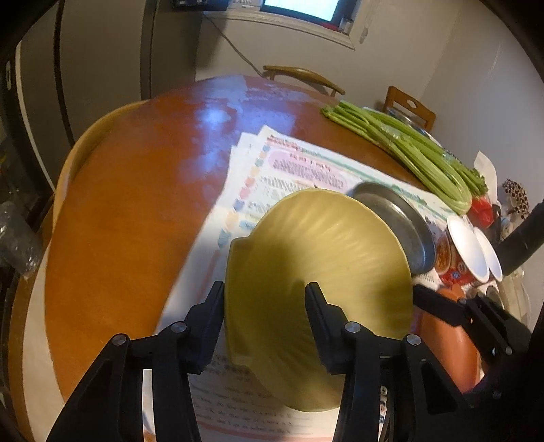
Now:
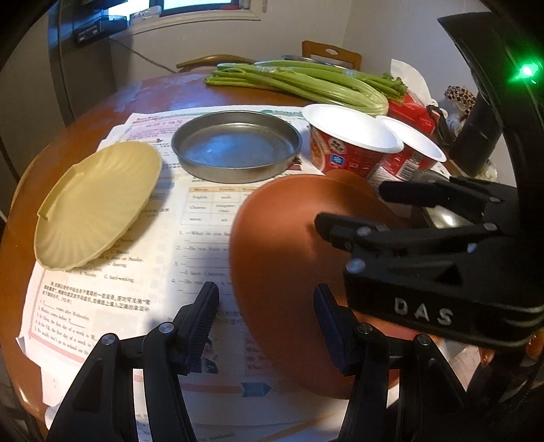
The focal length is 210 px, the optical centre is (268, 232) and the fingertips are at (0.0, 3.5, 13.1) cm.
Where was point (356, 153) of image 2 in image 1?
[468, 276]
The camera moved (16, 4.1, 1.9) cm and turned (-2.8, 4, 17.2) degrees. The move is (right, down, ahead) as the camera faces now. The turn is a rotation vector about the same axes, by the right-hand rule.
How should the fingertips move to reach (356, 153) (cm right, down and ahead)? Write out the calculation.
Match in image 1: (468, 276)
Lens distortion: too large to triangulate
Estimated depth ~ 15.8 cm
Right of the camera ~ 7.5 cm
Down from the camera ~ -6.7 cm
From the fingertips = (right, down, depth) - fingertips = (7.5, -6.7, 15.8) - (0.0, 3.5, 13.1) = (7.5, -10.2, 2.7) cm
Would the fingertips close on that exact spot? no
